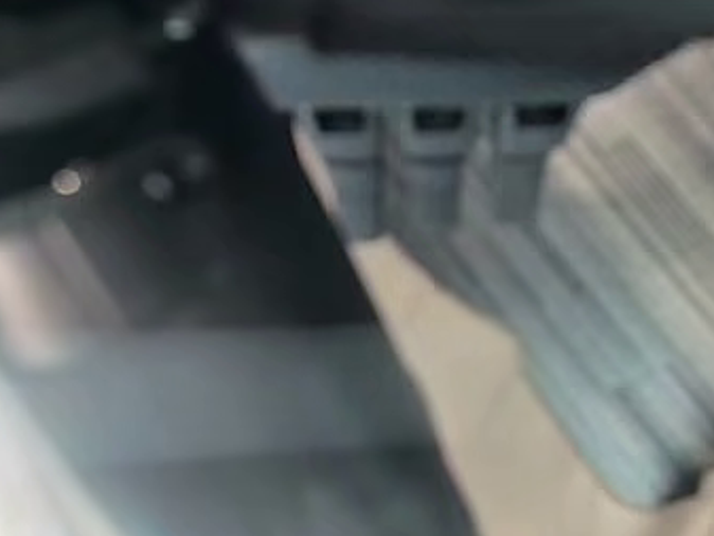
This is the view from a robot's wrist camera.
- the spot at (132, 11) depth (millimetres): 62
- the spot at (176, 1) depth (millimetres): 64
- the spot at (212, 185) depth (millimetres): 62
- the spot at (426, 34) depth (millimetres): 67
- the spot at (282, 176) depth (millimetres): 67
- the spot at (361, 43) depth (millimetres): 69
